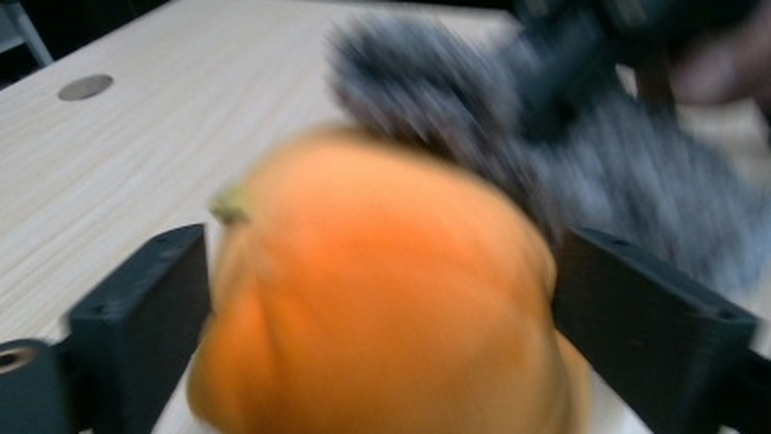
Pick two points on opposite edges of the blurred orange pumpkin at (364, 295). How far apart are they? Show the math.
True span ≈ 7.3 cm
Edges: (214, 295), (552, 295)
Span in pixels = 552 - 214 = 338 px
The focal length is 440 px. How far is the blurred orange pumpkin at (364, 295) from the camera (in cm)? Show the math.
Depth = focal length * true span / span in pixels = 440 * 7.3 / 338 = 9.5 cm
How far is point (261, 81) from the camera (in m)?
0.38
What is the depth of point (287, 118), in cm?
33.3
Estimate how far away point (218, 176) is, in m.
0.29
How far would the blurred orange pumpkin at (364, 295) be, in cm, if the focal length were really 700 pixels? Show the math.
Depth = focal length * true span / span in pixels = 700 * 7.3 / 338 = 15.1 cm
